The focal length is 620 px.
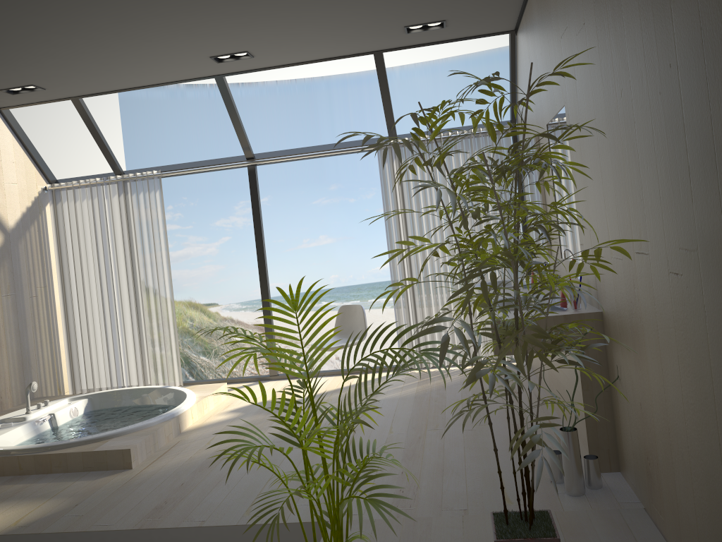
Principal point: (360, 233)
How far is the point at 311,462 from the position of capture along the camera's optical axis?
11.8 feet

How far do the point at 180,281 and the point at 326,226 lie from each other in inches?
153

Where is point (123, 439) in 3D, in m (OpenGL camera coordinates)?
(-1.53, -1.33, -4.02)

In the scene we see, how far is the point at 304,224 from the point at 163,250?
10.2 metres

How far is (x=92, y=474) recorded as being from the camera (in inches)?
149

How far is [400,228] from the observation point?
5614 millimetres

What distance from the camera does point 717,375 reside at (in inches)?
66.9

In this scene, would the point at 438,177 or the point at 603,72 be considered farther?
the point at 438,177

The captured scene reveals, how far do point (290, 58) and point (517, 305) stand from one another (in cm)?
368

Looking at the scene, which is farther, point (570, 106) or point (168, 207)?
point (168, 207)

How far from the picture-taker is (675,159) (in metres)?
1.84

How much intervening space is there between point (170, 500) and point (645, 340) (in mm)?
2458

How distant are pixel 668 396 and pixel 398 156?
4.17 ft

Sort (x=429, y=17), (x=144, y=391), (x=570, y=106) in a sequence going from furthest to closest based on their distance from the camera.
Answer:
1. (x=144, y=391)
2. (x=429, y=17)
3. (x=570, y=106)

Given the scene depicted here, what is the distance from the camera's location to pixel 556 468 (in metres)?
2.94

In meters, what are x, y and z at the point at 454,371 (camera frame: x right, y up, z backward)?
(0.82, -1.21, -5.47)

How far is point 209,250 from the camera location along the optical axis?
51.1 ft

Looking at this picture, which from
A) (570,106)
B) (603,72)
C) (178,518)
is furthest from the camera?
(570,106)

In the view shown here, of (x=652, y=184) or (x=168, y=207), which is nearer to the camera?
(x=652, y=184)

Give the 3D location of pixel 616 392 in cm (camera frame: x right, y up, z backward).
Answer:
(118, -74, -289)

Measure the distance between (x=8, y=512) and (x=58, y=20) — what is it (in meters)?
2.81

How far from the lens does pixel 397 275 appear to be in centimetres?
562

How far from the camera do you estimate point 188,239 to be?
15.4m
